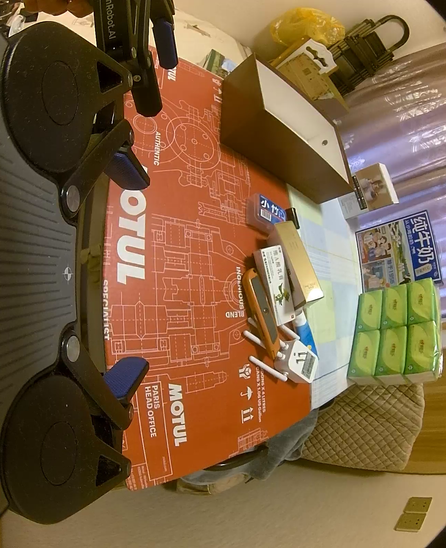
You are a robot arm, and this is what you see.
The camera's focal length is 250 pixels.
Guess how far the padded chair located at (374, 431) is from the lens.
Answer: About 62.5 centimetres.
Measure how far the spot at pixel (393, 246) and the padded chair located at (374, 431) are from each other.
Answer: About 63.4 centimetres.
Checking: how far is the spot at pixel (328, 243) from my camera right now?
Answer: About 62.6 centimetres.
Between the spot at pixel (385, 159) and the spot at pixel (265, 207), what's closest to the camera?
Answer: The spot at pixel (265, 207).
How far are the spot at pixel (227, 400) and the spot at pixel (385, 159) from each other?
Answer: About 185.6 centimetres.
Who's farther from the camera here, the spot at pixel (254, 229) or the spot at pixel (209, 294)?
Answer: The spot at pixel (254, 229).
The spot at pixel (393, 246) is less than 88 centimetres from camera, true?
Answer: Yes.
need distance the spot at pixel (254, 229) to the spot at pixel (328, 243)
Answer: About 28.9 centimetres.
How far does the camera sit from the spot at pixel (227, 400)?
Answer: About 34.7 centimetres.
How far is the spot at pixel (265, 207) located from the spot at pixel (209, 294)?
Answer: About 19.0 centimetres.
